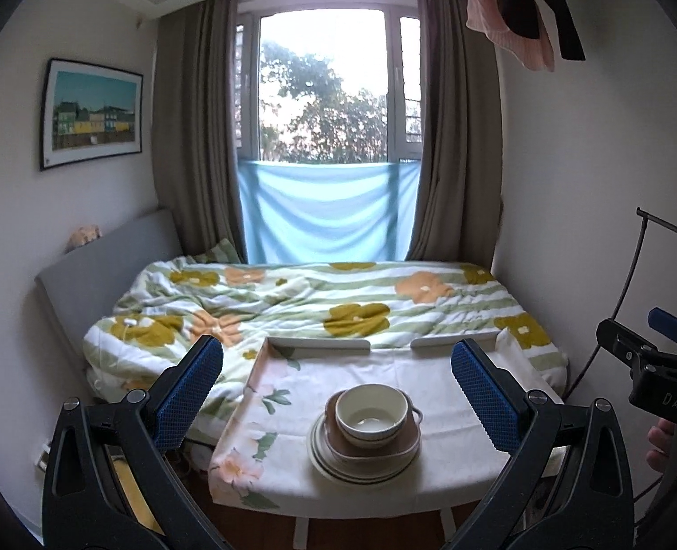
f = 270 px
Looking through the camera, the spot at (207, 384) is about 9.3 centimetres away.
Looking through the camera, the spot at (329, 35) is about 128.4 centimetres away.
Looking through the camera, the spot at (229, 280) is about 138.5 centimetres away.
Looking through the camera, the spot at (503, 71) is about 110.1 centimetres away.
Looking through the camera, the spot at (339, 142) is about 161.4 centimetres away.
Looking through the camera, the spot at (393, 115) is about 151.9 centimetres away.
